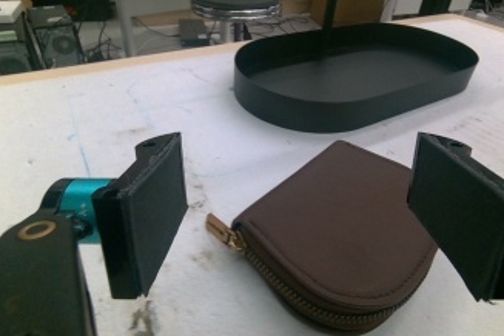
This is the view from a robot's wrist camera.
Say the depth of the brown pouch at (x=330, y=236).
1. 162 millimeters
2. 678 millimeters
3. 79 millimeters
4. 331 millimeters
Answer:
1. 162 millimeters
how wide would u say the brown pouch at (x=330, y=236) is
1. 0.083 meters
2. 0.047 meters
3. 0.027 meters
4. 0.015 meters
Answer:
1. 0.083 meters
